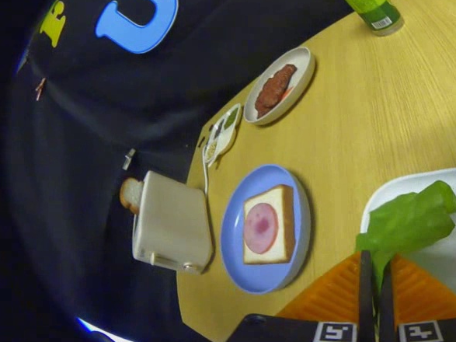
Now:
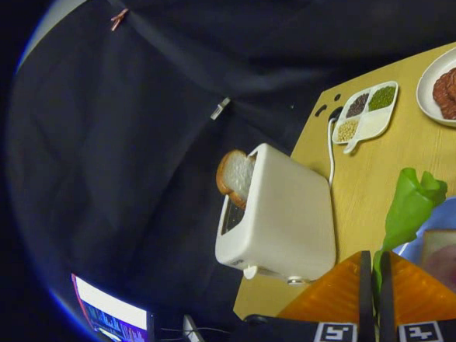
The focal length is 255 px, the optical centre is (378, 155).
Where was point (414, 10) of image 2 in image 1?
[244, 41]
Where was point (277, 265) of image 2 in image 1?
[171, 252]
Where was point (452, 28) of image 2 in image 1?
[277, 47]
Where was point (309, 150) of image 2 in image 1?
[195, 175]
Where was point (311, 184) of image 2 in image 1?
[188, 194]
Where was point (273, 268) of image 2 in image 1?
[168, 255]
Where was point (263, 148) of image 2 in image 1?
[148, 174]
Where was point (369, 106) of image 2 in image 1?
[224, 128]
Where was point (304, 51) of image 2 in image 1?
[179, 94]
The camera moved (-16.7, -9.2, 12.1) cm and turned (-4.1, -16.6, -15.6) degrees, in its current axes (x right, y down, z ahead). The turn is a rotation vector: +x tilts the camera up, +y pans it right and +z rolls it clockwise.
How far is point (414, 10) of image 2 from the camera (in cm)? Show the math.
Match in image 1: (244, 41)
Lens distortion: too large to triangulate
Depth ≈ 49.4 cm
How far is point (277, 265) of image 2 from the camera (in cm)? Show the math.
Match in image 1: (171, 252)
Lens distortion: too large to triangulate
Depth ≈ 29.5 cm
